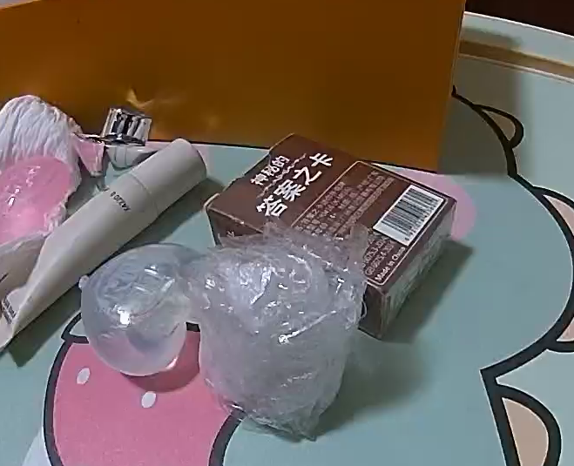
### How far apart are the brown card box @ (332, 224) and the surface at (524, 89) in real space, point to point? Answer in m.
0.142 meters

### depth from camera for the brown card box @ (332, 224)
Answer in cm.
13.8 centimeters

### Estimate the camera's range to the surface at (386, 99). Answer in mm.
169 millimeters

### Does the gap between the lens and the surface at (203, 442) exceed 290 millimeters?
No

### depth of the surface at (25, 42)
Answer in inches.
6.9 inches

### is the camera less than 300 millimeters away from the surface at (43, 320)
Yes

